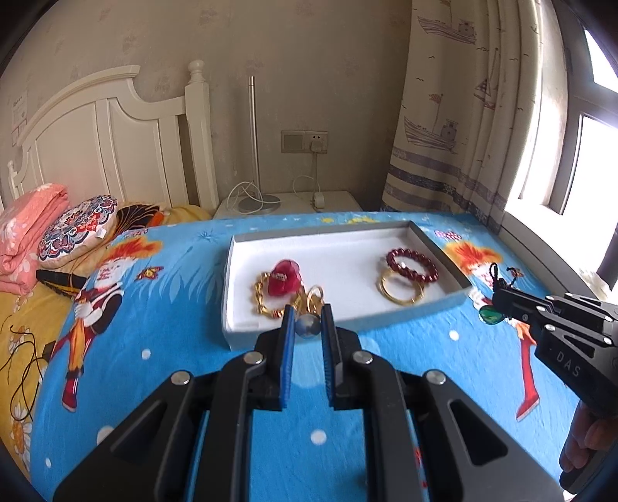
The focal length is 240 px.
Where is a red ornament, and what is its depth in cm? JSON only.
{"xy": [284, 281], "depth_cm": 26.2}
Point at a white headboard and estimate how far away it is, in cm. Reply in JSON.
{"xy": [119, 155], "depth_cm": 67.2}
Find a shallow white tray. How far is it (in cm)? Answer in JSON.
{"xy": [344, 258], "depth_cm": 33.4}
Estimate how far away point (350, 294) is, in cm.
27.8
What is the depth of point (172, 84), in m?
0.604
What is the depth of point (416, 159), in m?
0.592
